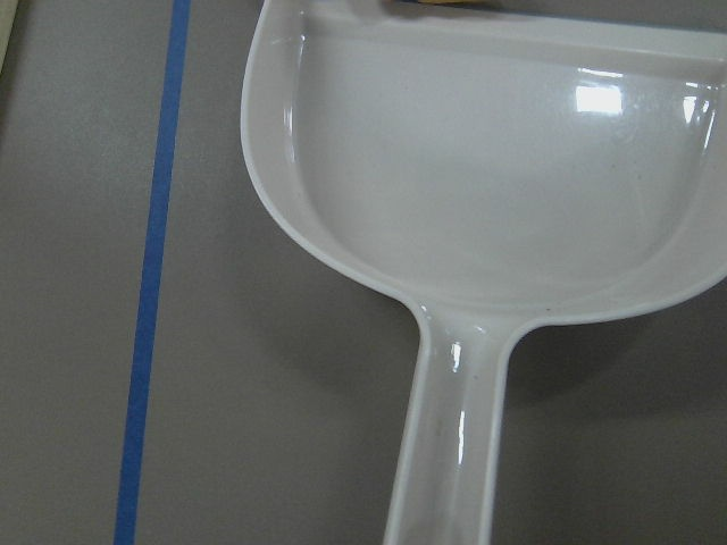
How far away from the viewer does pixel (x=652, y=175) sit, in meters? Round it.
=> 0.25 m
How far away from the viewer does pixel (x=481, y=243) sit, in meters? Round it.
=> 0.25 m
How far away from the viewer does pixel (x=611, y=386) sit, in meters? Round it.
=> 0.23 m
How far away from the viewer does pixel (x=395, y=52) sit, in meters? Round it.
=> 0.28 m
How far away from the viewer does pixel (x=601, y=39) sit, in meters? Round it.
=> 0.26 m
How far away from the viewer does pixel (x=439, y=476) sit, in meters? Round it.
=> 0.19 m
